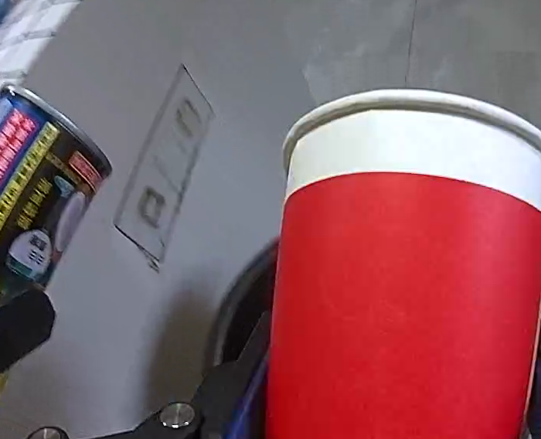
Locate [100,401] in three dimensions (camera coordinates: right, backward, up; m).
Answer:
(-0.152, -0.368, -0.151)

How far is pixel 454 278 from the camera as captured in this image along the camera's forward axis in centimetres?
7.5

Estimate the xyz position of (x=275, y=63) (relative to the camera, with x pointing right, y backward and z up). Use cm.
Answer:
(0.1, -68.1, 22.9)

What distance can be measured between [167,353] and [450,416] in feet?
1.392

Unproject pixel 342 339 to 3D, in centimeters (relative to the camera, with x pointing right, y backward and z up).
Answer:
(1.2, -7.9, -2.1)

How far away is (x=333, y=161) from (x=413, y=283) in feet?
0.092

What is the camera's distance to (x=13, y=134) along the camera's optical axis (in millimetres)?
131

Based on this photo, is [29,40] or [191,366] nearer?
[29,40]

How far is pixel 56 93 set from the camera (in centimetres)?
30.9

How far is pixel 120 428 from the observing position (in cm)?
38.5

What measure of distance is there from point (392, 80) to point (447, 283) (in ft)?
4.492

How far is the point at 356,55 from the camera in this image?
1.445 m

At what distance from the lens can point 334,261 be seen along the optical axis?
0.275 ft

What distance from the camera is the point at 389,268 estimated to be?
0.257 ft

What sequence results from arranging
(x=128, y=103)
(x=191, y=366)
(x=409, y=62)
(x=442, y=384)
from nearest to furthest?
1. (x=442, y=384)
2. (x=128, y=103)
3. (x=191, y=366)
4. (x=409, y=62)

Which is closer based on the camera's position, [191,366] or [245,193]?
[191,366]

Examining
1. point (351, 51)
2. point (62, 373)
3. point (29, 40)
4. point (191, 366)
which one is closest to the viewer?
point (29, 40)

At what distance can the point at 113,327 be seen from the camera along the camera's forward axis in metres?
0.395

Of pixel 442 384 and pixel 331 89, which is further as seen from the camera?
pixel 331 89

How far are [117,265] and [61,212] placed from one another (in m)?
0.273

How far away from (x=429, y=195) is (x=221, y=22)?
52.1 cm

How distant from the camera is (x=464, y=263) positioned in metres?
0.076

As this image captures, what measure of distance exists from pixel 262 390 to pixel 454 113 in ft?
0.221
